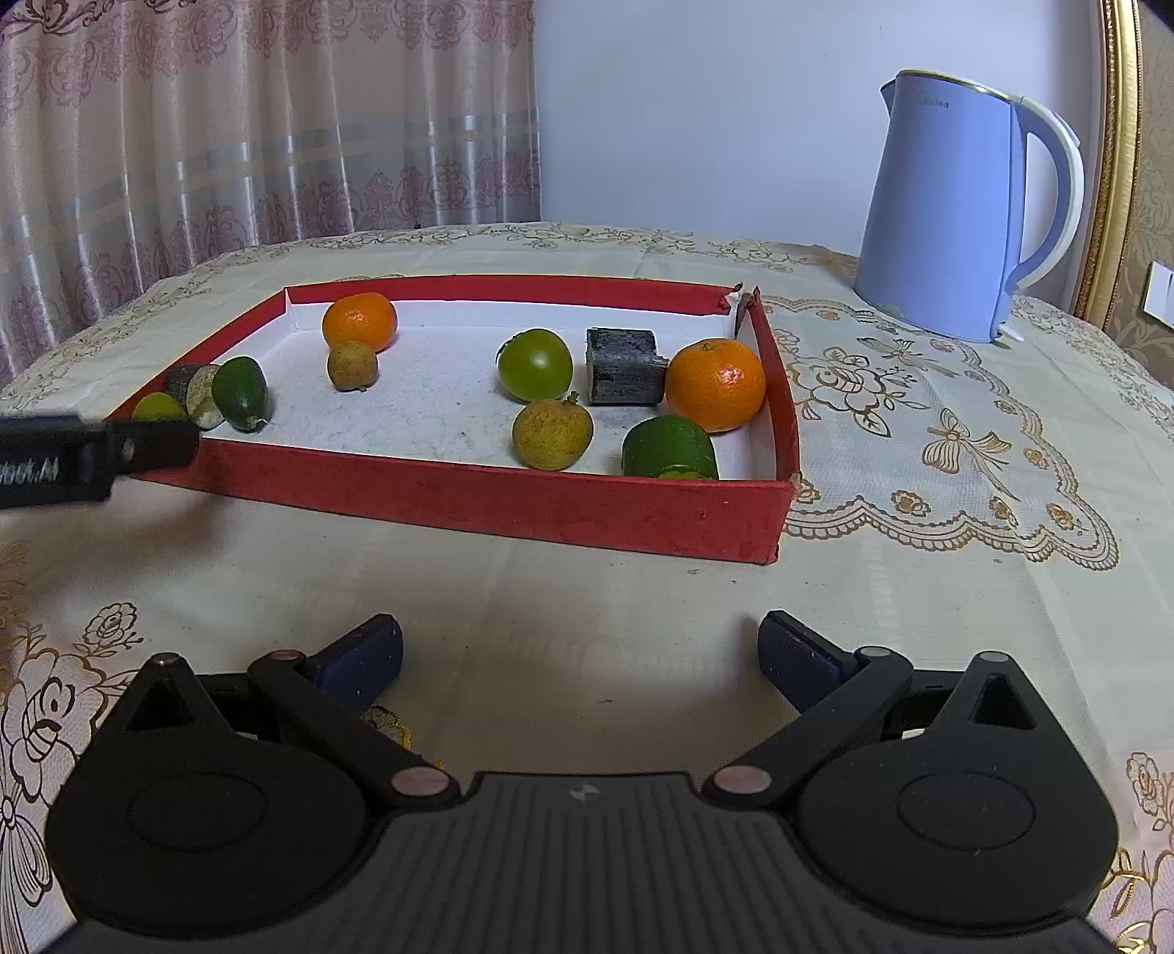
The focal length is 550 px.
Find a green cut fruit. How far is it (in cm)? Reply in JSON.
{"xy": [670, 445], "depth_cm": 18.2}
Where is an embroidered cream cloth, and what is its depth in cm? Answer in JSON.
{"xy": [988, 494], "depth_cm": 21.0}
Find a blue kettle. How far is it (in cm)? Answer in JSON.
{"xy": [943, 233], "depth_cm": 34.6}
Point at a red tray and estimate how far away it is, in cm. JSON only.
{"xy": [687, 518], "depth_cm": 17.1}
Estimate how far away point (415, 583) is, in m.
0.174
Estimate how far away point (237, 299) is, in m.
0.456
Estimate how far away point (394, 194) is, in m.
0.989
